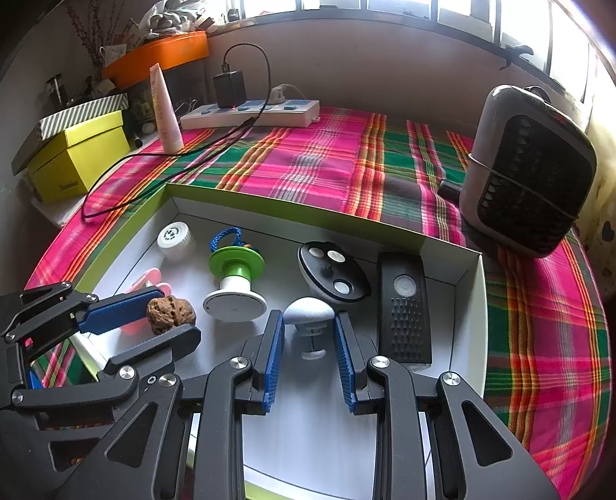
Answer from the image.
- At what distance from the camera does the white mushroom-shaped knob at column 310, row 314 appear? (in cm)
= 11.0
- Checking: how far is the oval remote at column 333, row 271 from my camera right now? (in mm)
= 125
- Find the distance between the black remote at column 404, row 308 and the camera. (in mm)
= 108
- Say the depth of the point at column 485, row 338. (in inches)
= 3.2
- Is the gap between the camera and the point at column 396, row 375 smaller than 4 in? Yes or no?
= Yes
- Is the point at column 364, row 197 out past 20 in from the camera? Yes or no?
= No
